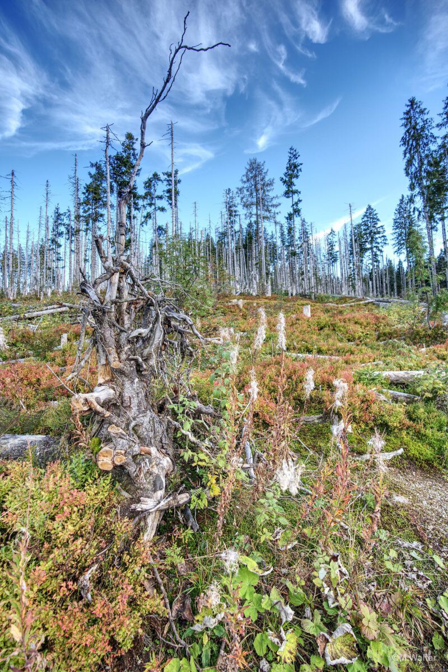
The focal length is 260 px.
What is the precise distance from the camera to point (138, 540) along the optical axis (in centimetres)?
232

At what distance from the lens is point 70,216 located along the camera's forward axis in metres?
37.6

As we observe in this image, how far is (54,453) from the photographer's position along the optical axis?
3125 mm

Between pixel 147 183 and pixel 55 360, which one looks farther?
pixel 147 183

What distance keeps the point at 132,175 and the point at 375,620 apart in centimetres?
470

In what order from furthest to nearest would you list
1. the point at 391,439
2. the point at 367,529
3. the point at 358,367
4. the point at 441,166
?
1. the point at 441,166
2. the point at 358,367
3. the point at 391,439
4. the point at 367,529

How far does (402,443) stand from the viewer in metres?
4.21

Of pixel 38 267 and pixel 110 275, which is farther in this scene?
pixel 38 267

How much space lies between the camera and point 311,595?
6.82ft

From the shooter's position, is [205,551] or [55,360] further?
[55,360]

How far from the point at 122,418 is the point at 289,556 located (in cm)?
222

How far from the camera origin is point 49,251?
1486 inches

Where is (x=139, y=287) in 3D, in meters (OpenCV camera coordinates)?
(-1.09, -0.63, 3.29)

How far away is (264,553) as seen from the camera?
8.23ft

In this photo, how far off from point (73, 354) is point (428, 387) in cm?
989

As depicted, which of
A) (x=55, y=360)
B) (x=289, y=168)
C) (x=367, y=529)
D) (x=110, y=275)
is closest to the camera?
(x=367, y=529)

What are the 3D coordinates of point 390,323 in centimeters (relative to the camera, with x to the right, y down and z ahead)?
(869, -66, 1337)

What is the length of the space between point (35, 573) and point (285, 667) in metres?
1.79

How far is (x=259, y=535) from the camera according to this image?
2.68 metres

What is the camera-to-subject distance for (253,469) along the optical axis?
3.26 meters

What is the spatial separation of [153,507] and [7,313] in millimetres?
19780

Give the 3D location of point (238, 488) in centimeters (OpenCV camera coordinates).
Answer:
(16, 173, 291)

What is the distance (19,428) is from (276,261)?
162 feet
